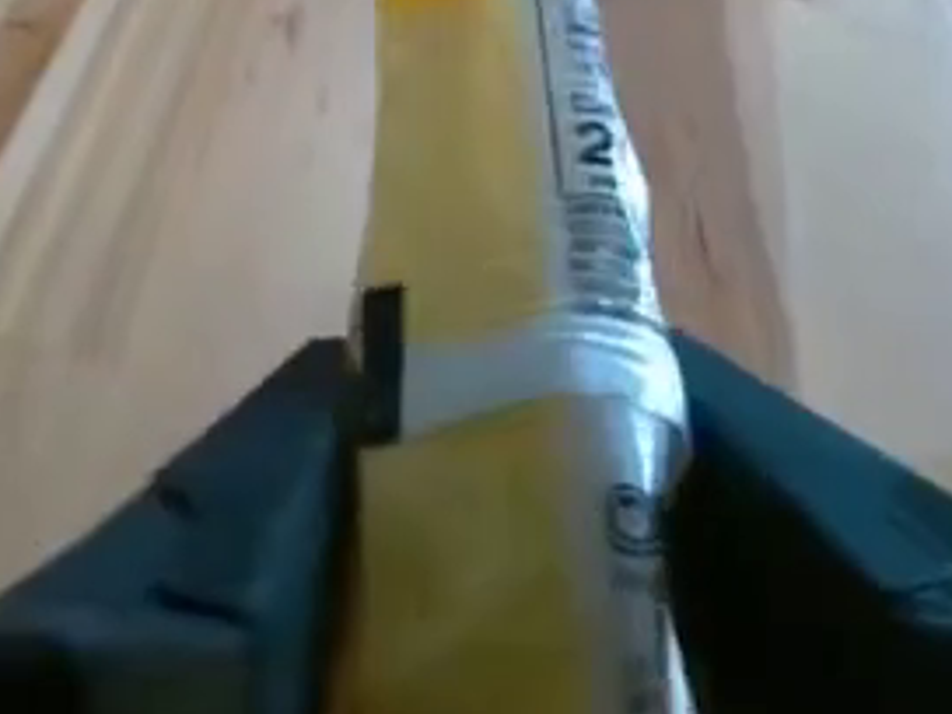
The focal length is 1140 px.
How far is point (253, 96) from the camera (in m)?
0.266
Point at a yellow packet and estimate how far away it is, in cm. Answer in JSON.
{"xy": [519, 677], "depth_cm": 7.9}
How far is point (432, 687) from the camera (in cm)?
8.1
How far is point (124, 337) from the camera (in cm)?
22.1
